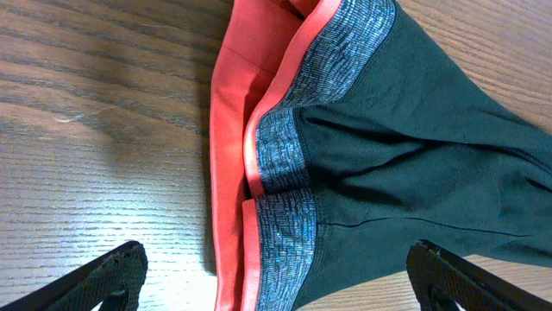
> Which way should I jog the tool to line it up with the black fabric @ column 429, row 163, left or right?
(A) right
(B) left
(A)
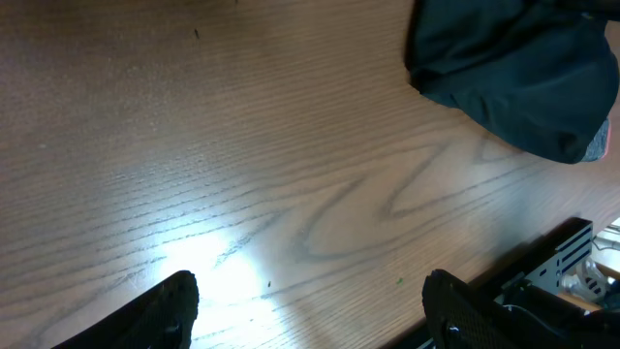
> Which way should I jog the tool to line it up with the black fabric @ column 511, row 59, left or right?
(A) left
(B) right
(B)
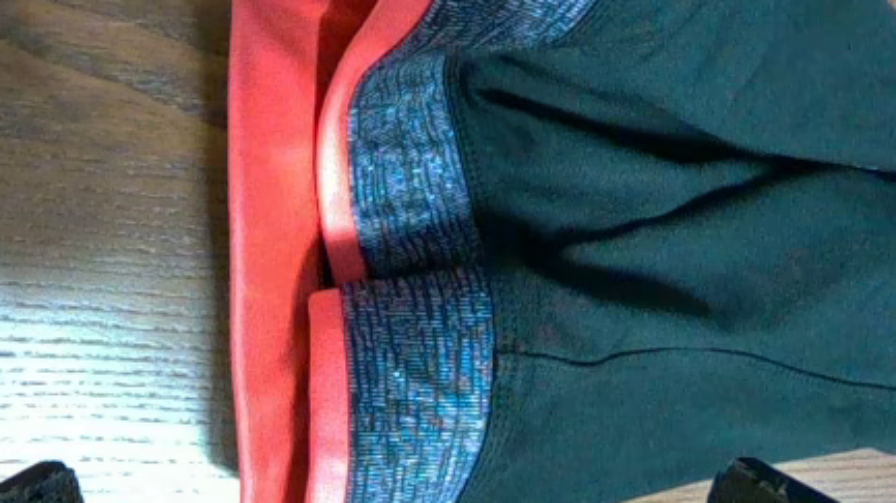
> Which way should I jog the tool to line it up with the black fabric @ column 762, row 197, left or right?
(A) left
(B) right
(B)
